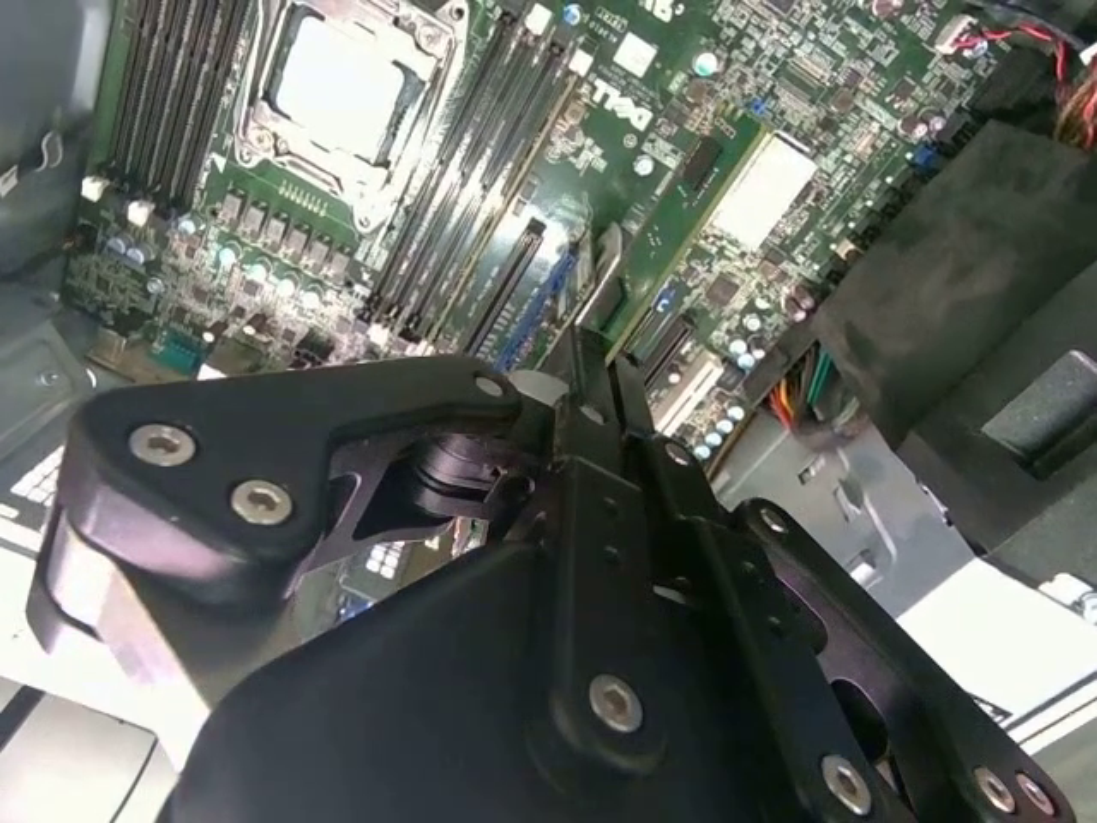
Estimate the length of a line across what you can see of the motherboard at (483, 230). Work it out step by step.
Physical span: about 35.5 cm
Edge pixels: (76, 230), (868, 230)
Apparent span = 868 - 76 = 792 px
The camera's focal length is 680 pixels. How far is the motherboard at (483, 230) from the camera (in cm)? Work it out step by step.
Distance from the camera = focal length * physical span / apparent span = 680 * 35.5 / 792 = 30.5 cm
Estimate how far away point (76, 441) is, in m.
0.068
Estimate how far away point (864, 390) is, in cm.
23.5
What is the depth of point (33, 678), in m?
0.527
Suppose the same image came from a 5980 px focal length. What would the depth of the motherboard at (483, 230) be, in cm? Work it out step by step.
Distance from the camera = focal length * physical span / apparent span = 5980 * 35.5 / 792 = 268.0 cm
